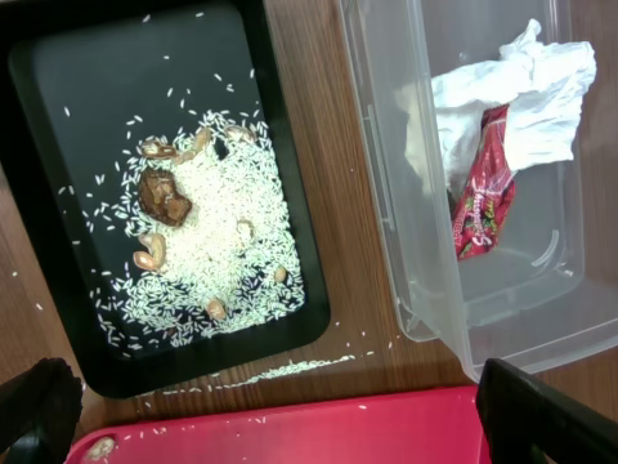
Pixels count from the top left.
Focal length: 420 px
The scene depth at point column 152, row 290 is 32.4 centimetres.
From where the picture was taken, point column 370, row 170 is about 34.9 centimetres away.
The segment joining point column 22, row 411 and point column 571, row 38 has a length of 43.5 centimetres.
The camera's distance to point column 283, row 193 comes out to 33.6 centimetres.
From the lens, point column 571, row 38 is about 35.7 centimetres away.
Comparing how far point column 22, row 411 and point column 507, row 163 are from the camera, the nearer is point column 22, row 411.
In this image, the depth of point column 146, row 401 is roughly 34.4 centimetres.
